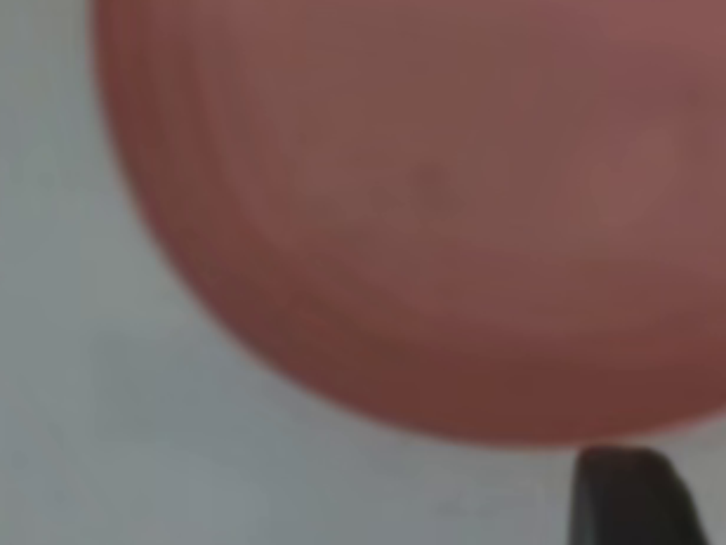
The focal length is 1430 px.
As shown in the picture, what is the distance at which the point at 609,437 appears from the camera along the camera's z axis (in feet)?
0.921

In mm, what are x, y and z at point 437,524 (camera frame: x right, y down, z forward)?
(15, 52, 303)

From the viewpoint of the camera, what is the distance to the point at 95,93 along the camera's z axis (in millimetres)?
345

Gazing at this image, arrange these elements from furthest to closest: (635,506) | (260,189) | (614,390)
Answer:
1. (260,189)
2. (614,390)
3. (635,506)

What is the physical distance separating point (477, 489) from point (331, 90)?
9.2 centimetres

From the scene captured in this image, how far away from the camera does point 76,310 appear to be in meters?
0.344

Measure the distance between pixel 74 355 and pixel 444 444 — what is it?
0.097 meters

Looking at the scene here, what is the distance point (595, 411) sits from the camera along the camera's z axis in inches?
11.15

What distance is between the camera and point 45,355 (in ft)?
1.139

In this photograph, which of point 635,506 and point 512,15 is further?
point 512,15

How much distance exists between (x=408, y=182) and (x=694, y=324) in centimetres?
6.7

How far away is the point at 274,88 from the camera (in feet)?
1.056

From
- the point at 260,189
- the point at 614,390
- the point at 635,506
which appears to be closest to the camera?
the point at 635,506

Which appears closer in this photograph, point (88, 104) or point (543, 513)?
point (543, 513)

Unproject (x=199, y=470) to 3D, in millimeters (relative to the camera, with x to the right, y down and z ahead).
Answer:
(-37, 45, 328)

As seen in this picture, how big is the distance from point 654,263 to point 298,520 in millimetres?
96

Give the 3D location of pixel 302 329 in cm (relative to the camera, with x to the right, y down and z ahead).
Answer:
(-1.3, 1.2, 30.7)

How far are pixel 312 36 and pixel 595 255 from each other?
0.267 ft

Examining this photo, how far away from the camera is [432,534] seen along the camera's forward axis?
304mm

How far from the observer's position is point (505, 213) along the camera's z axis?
0.977ft

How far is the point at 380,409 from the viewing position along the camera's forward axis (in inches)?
11.71

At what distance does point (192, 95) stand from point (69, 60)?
0.042m

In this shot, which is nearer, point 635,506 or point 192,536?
point 635,506
